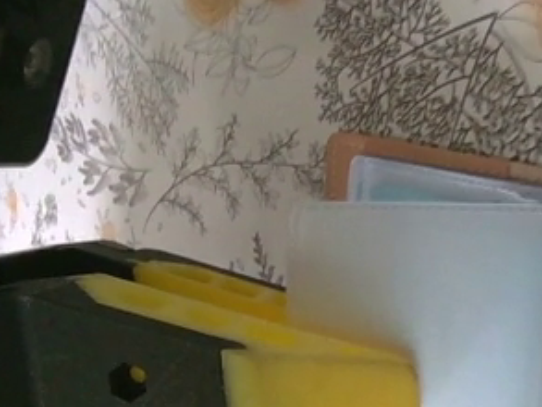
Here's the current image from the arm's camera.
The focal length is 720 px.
> dist point <282, 274> to point <426, 259>? Report lengths in centimetres.
10.0
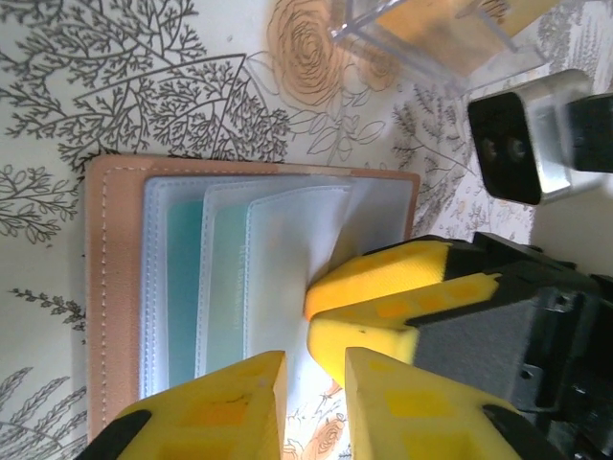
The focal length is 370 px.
> dist point <154, 224> to point <511, 155>? Report lengths in centimetres.
12.6
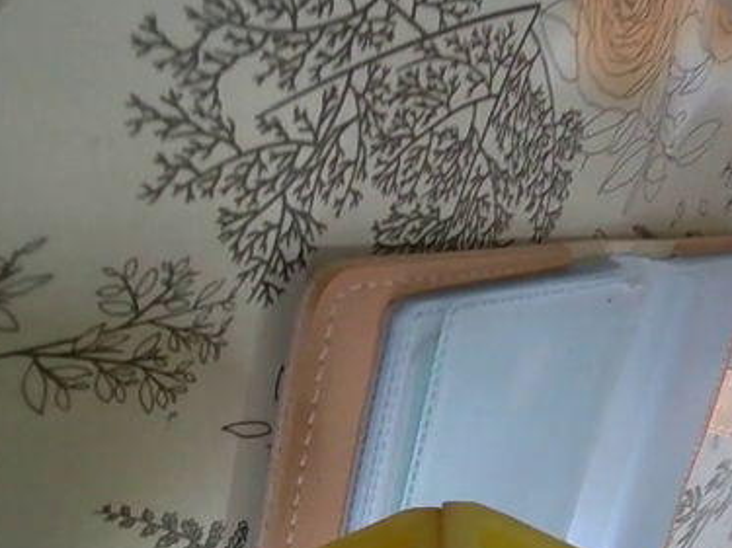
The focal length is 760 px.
> dist point <178, 324> to point <24, 424>? Report lengths in centimetres.
1.8
